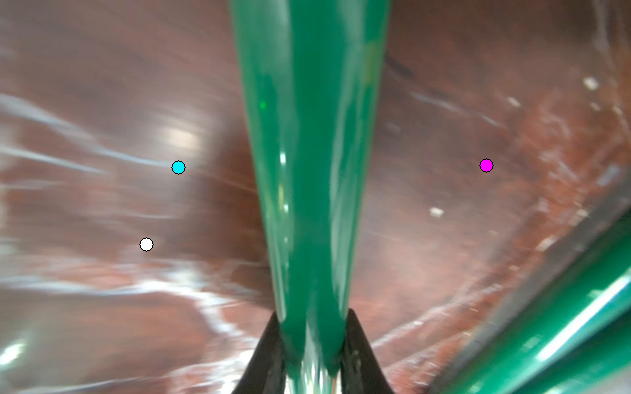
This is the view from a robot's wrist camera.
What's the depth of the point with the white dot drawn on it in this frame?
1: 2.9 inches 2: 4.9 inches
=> 1: 2.9 inches
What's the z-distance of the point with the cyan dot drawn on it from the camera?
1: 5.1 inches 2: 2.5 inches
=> 2: 2.5 inches
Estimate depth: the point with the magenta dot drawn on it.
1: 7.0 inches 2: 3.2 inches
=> 2: 3.2 inches
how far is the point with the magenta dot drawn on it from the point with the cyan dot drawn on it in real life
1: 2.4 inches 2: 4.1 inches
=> 2: 4.1 inches
